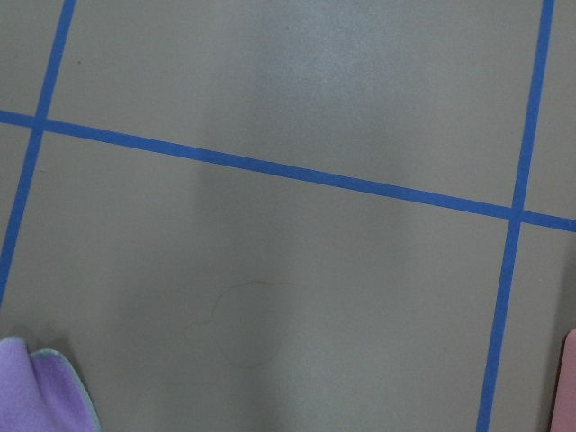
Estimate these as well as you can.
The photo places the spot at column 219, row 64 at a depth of 34.5 centimetres.
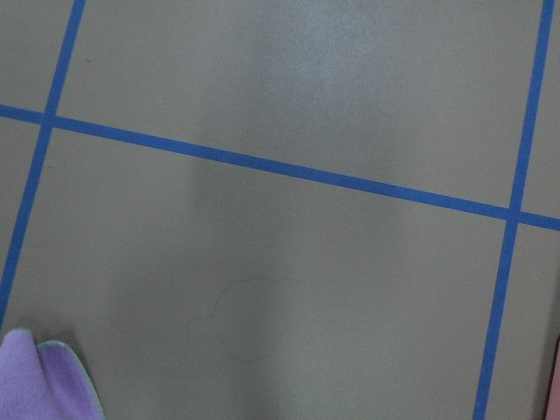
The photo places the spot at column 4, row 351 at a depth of 29.6 centimetres.
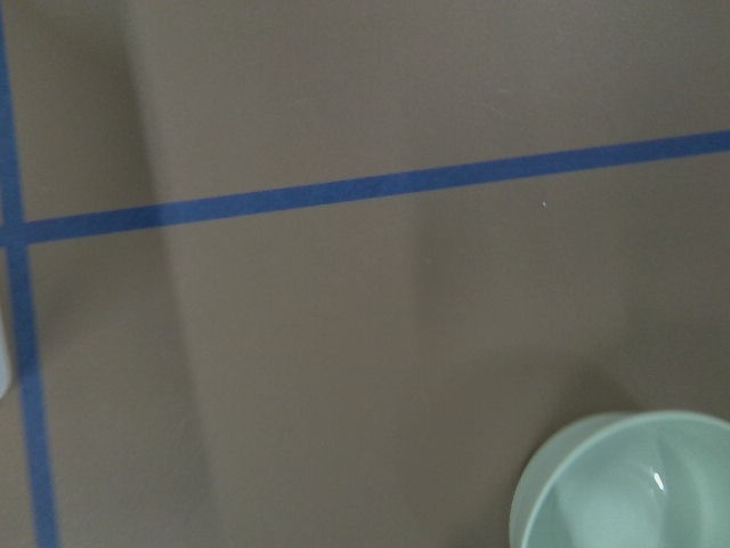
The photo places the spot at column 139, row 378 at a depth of 23.5 centimetres.
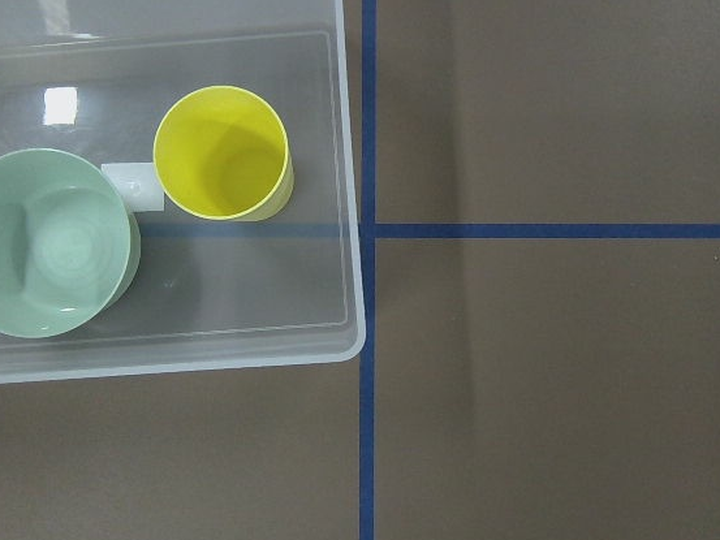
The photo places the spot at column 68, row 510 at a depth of 42.2 centimetres.
